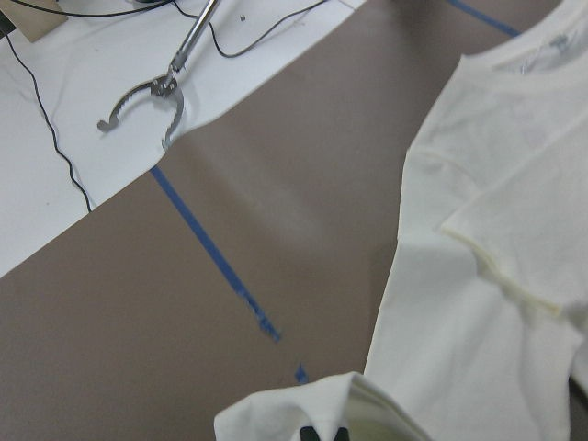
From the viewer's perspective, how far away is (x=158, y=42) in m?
0.786

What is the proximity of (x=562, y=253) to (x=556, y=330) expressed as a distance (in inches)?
2.58

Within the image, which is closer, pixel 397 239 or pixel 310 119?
pixel 397 239

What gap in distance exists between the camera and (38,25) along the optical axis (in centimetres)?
86.5

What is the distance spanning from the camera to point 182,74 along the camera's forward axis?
72.8cm

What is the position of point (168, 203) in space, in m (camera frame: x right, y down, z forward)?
(-0.138, -0.021, 0.469)

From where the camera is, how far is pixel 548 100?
0.420 meters

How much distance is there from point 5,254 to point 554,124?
72.6 cm

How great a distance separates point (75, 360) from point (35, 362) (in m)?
0.045

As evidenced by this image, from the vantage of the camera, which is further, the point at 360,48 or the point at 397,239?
the point at 360,48

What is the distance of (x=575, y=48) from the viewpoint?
44.3 centimetres

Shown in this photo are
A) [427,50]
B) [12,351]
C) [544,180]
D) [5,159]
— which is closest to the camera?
[544,180]

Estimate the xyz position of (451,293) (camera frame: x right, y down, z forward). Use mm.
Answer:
(130, 58, 353)

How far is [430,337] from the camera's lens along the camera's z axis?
1.119ft

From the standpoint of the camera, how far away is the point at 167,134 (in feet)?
2.134

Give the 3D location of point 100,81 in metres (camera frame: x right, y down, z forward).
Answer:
(-0.350, -0.256, 0.771)

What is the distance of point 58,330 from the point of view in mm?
424

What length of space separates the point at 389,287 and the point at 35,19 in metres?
0.906

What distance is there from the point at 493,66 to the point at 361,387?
407 mm

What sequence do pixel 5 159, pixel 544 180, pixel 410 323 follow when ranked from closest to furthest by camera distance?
1. pixel 410 323
2. pixel 544 180
3. pixel 5 159

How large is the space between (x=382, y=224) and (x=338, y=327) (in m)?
0.105

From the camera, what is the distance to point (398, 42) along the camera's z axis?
1.658 ft

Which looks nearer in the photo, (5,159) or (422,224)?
(422,224)
